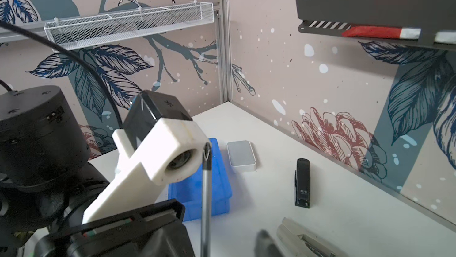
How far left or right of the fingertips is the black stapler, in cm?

20.4 to the right

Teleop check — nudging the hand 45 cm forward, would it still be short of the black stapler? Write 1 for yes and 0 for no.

0

